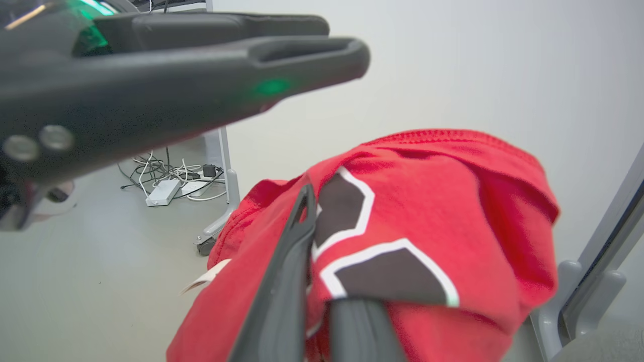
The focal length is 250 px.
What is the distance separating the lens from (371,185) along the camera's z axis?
83 millimetres

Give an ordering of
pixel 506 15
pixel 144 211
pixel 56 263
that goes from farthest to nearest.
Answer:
pixel 144 211
pixel 56 263
pixel 506 15

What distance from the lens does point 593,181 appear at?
1.433 feet

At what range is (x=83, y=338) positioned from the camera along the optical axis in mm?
557

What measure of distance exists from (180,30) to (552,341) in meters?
0.81

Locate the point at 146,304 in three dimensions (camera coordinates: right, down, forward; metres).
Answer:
(-0.475, 0.341, 0.649)

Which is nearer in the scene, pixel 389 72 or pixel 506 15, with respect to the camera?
pixel 506 15

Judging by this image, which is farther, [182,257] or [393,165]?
[182,257]

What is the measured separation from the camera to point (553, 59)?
15.78 inches

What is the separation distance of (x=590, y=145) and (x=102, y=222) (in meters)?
1.50

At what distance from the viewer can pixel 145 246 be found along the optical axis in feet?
2.81

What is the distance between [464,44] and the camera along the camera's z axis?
0.45m

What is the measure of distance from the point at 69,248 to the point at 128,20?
116.0 cm

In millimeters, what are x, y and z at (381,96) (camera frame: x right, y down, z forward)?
(137, -187, 553)

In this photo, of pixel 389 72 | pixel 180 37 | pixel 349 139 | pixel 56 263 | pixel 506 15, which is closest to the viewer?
pixel 180 37

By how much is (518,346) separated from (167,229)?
3.788ft

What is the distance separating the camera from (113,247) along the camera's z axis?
2.778 ft

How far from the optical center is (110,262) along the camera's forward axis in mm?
780

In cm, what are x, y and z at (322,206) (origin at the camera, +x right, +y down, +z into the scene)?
(0.1, 0.9, 8.0)

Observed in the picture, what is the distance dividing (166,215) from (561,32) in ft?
4.24

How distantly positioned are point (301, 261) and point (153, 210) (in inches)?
48.20

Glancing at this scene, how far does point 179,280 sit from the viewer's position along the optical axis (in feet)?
2.38

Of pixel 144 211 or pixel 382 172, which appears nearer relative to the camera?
pixel 382 172
